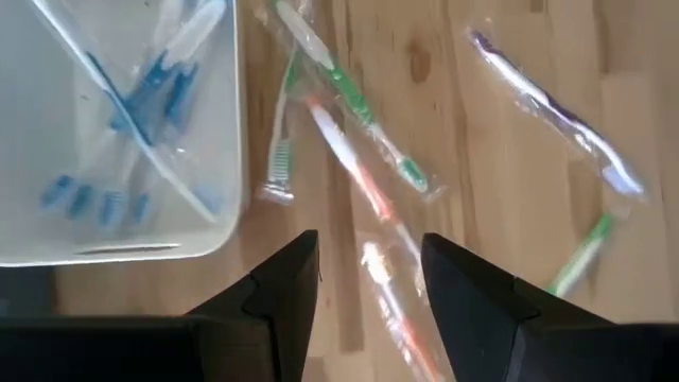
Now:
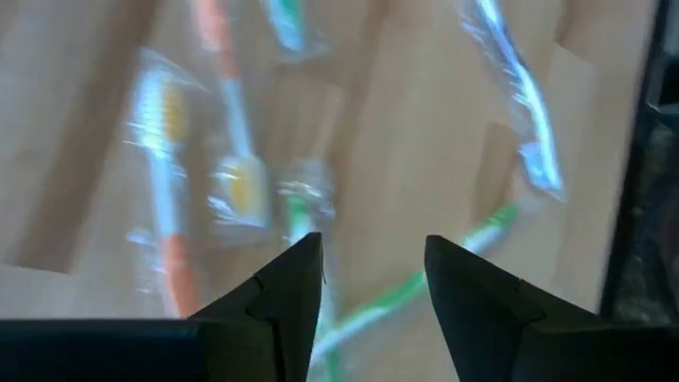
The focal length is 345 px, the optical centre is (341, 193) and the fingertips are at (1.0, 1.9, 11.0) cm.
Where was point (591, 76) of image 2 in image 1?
[648, 86]
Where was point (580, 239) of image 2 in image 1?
out of view
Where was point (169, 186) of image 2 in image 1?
[391, 294]
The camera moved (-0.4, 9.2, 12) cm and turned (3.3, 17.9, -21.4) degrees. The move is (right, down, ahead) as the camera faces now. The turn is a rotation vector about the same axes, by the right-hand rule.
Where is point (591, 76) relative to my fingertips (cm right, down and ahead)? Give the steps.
In image 1: (648, 86)
Lens distortion: small
With the camera's turn undone = (648, 86) rotated by (-3.3, -17.9, 21.4) degrees = (503, 203)
Disparity in y = 203 − 76 = 127 px
Pixels from centre = 203 − 193 = 10 px
Depth = (focal length × move down − pixels from centre × move ahead) / disparity = (345 × 9.2 − 10 × 12) / 127 = (3174 − 120) / 127 = 3054 / 127 = 24.0 cm
Right of the camera ≈ 17.7 cm
Down from the camera ≈ -8.2 cm
From the fingertips = (right, down, depth) − fingertips = (17.7, -8.2, 24.0) − (1.0, 1.9, 11.0) = (16.7, -10.1, 13.0) cm
Would the fingertips close on that exact spot? no
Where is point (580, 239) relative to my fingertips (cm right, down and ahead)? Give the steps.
In image 1: out of view, so can't triangulate
Depth by eye ≈ 24.0 cm
Right of the camera ≈ 16.9 cm
Down from the camera ≈ 3.2 cm
From the fingertips = (right, down, depth) − fingertips = (16.9, 3.2, 24.0) − (1.0, 1.9, 11.0) = (15.9, 1.3, 13.0) cm
Would the fingertips close on that exact spot? no
